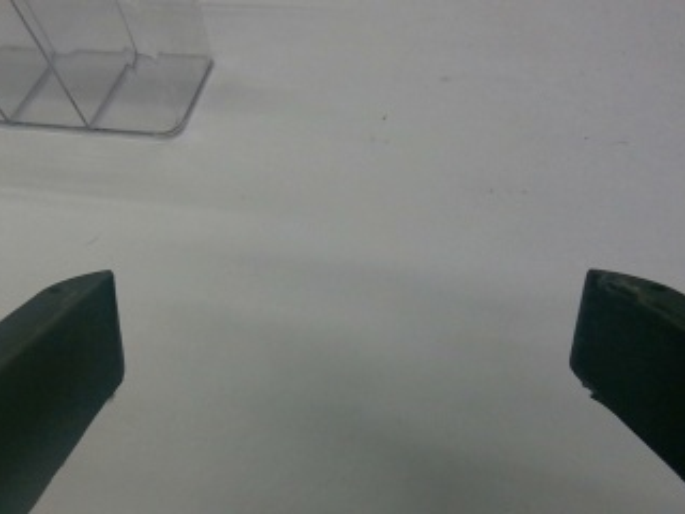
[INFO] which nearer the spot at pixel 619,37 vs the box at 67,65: the box at 67,65
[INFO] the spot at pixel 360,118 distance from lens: 20 cm
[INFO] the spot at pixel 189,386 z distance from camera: 14 cm
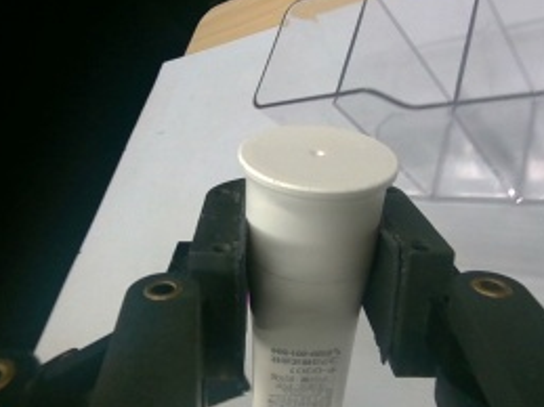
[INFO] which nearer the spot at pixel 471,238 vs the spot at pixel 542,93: the spot at pixel 542,93
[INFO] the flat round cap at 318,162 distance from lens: 8 cm
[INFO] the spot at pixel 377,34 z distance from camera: 20 cm
